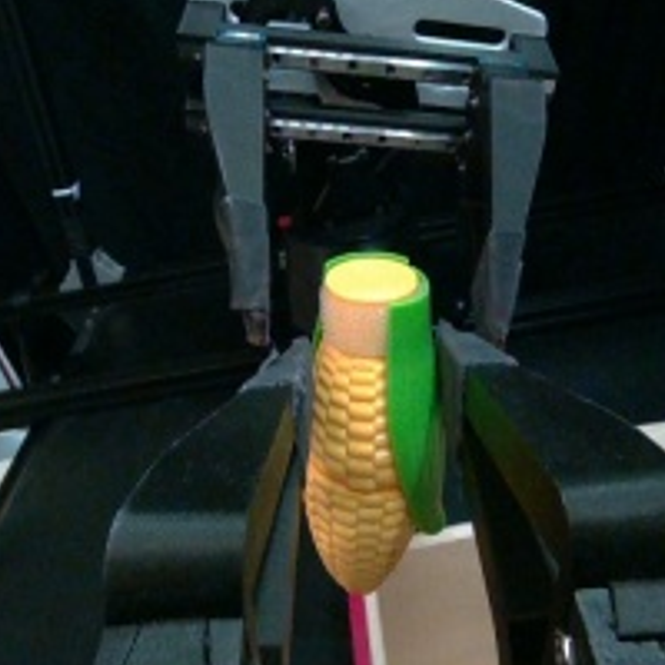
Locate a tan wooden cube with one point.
I don't see a tan wooden cube.
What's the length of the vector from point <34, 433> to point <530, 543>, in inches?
Roughly 19.9 in.
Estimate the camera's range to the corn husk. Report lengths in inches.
4.8 in or so.
